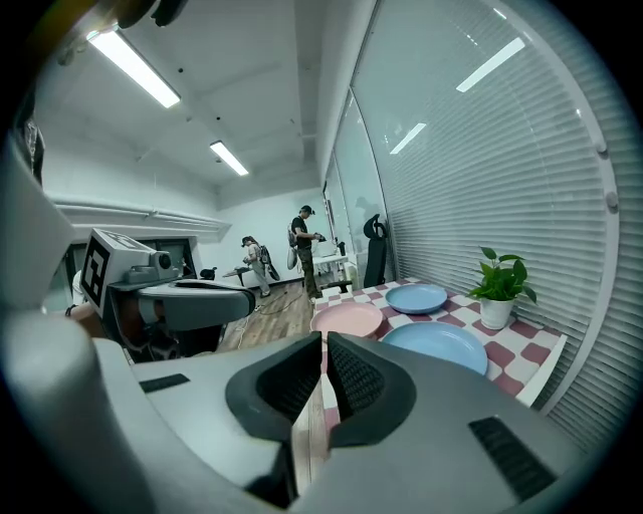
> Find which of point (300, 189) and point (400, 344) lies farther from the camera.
point (300, 189)
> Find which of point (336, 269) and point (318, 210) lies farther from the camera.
point (318, 210)
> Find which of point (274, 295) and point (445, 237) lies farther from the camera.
point (274, 295)
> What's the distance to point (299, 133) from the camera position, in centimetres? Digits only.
265
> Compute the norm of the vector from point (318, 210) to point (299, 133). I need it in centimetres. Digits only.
200
